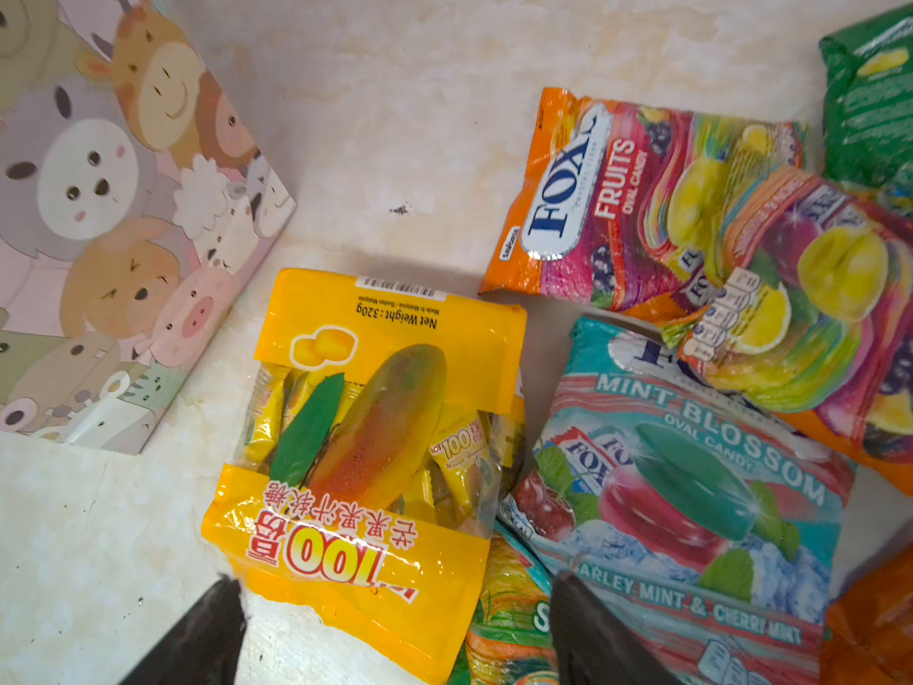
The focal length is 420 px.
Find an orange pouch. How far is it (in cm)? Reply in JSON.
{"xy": [633, 170], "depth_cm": 23.5}
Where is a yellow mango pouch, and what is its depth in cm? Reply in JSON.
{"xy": [344, 531], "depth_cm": 18.9}
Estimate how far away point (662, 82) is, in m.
0.289
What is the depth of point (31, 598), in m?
0.284
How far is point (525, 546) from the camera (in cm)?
18.6
